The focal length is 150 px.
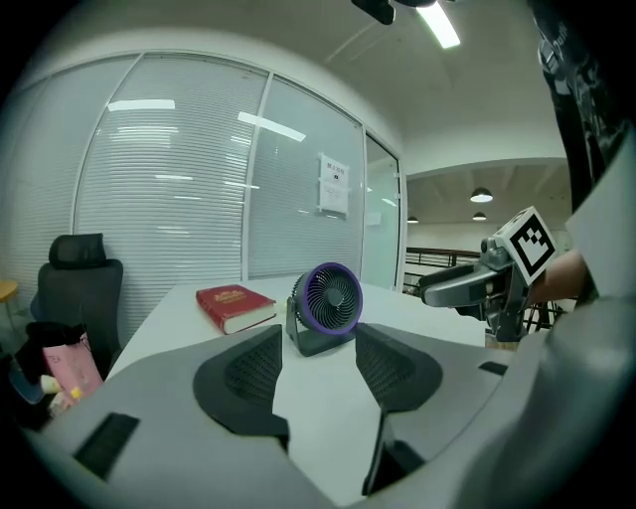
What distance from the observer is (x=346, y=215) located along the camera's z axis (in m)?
1.350

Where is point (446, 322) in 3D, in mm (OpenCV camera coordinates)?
(423, 228, 383)

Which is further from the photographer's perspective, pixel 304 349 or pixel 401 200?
pixel 401 200

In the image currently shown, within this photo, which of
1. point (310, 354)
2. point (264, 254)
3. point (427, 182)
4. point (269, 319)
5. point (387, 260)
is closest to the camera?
point (310, 354)

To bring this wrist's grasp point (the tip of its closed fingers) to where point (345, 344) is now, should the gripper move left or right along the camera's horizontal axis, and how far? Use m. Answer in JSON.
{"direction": "right", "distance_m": 0.057}

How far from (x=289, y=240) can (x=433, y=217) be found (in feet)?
9.780

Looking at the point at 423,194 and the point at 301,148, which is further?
the point at 423,194

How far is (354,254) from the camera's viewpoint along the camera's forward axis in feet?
4.773

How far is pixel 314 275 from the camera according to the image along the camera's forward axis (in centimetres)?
30.3

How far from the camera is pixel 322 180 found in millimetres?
1151

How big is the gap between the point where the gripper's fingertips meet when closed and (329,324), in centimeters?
20.2

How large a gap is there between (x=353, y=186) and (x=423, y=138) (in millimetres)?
1961

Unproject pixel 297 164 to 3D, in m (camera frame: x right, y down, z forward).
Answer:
(-0.155, -0.667, 1.020)

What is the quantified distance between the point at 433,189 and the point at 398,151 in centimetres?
113.1

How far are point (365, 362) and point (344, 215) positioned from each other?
4.392 ft

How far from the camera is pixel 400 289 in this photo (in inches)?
86.33

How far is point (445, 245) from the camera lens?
2.465 metres

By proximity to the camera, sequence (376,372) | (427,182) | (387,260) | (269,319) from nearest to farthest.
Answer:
(376,372)
(269,319)
(387,260)
(427,182)

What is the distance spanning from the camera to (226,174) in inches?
29.28

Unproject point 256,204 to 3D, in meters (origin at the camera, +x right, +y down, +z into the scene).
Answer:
(-0.386, -0.312, 0.880)

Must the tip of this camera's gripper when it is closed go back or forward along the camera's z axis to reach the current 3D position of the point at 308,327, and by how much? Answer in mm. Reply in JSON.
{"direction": "forward", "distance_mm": 172}

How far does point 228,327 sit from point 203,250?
1.983ft

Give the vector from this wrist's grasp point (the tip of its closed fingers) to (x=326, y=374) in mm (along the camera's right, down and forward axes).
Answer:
(7, 171, 126)

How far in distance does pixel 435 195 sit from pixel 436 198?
0.063m

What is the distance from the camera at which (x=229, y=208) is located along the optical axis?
78.0cm

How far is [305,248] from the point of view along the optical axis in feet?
3.670

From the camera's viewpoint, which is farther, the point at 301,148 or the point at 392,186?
the point at 392,186
